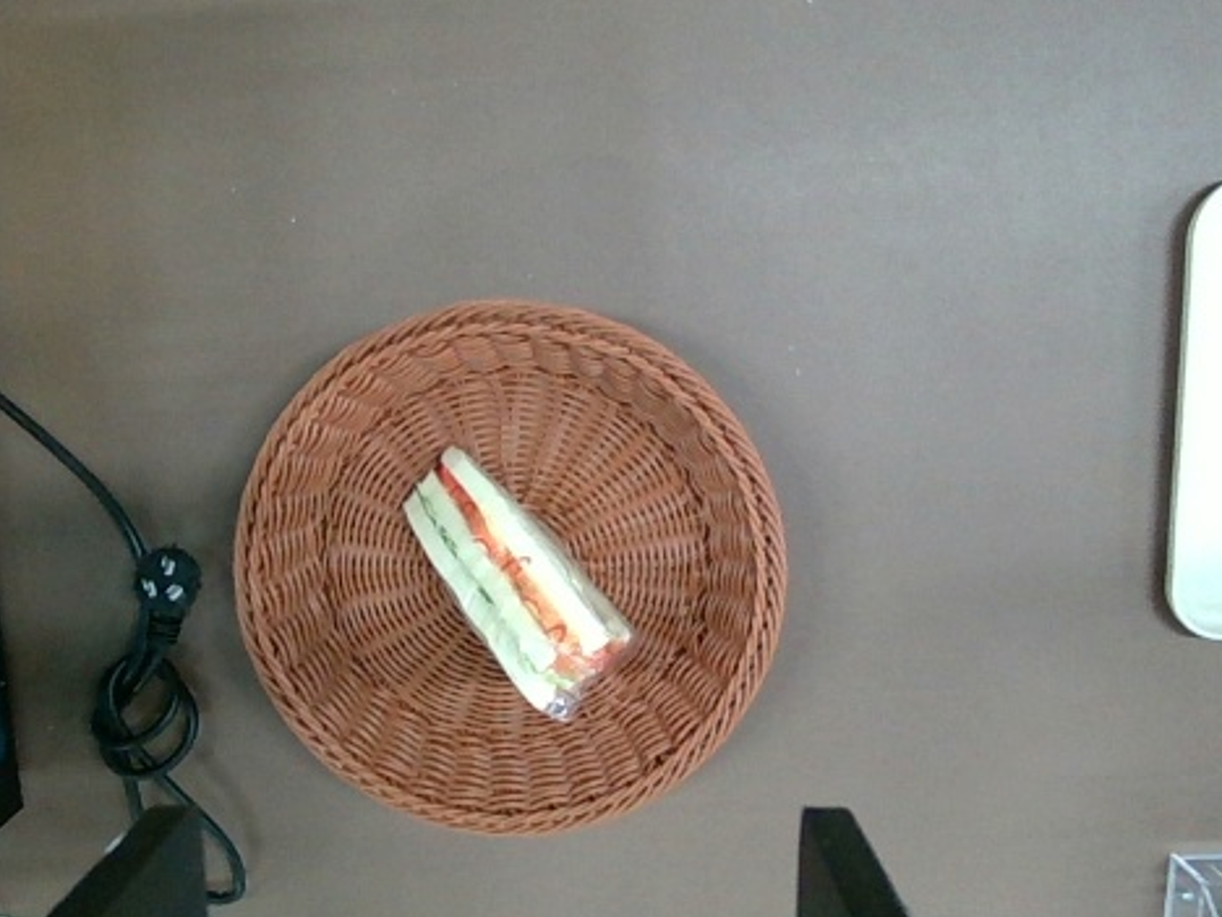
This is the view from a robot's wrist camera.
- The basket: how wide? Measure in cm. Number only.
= 28.9
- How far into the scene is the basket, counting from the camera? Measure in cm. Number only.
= 50.0
